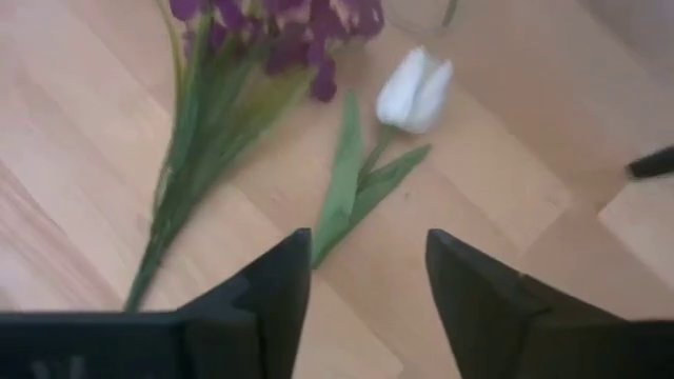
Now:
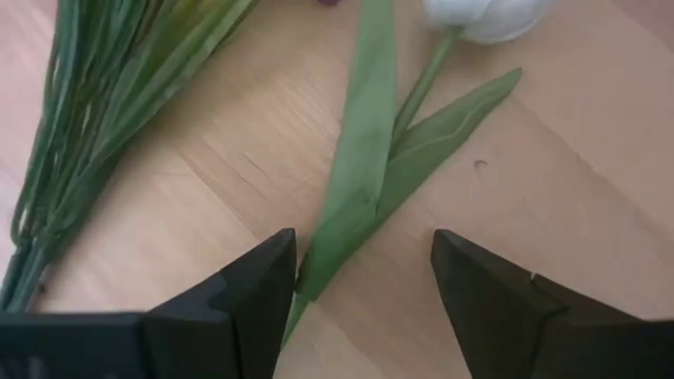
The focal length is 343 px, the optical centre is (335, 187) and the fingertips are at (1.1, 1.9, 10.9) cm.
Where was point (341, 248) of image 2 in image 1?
[328, 242]
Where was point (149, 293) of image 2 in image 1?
[222, 268]
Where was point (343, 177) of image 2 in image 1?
[331, 202]
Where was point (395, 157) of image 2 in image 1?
[360, 191]
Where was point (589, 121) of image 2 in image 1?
[467, 174]
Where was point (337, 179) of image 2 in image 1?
[329, 203]
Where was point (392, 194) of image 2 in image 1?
[358, 212]
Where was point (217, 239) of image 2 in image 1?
[260, 236]
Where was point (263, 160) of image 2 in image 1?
[287, 191]
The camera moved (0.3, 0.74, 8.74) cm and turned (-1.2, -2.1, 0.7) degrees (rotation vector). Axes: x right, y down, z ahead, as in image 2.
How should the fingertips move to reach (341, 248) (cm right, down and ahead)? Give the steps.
Same point in image 1: (328, 242)
Lens distortion: small, but the parallax is too slight for a reliable depth
Estimated depth ≈ 9.7 cm
Right of the camera = (x - centre x) * depth / focal length = (341 - 335) * 9.7 / 343 = 0.2 cm
Down from the camera = (y - centre y) * depth / focal length = (248 - 187) * 9.7 / 343 = 1.7 cm
From the fingertips = (right, down, depth) - fingertips = (0.2, 1.7, 9.7) - (1.1, 1.9, 10.9) = (-0.9, -0.2, -1.2) cm
Is that point where the fingertips would close? yes
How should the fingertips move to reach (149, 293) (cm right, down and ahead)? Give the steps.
Same point in image 1: (222, 268)
Lens distortion: small
Without the rotation = (222, 268) rotated by (1.2, 2.1, -0.7) degrees = (237, 261)
Shift in x = 237 - 149 = 88 px
Pixels from centre = 237 - 335 = -98 px
Depth = (focal length * move right - pixels from centre * move ahead) / shift = (343 * 0.3 - (-98) * 8.74) / 88 = (102.9 - (-856.52)) / 88 = 959.42 / 88 = 10.9 cm
Right of the camera = (x - centre x) * depth / focal length = (149 - 335) * 10.9 / 343 = -5.9 cm
Down from the camera = (y - centre y) * depth / focal length = (293 - 187) * 10.9 / 343 = 3.4 cm
From the fingertips = (right, down, depth) - fingertips = (-5.9, 3.4, 10.9) - (1.1, 1.9, 10.9) = (-7.0, 1.5, 0.0) cm
Is that point where the fingertips would close? no
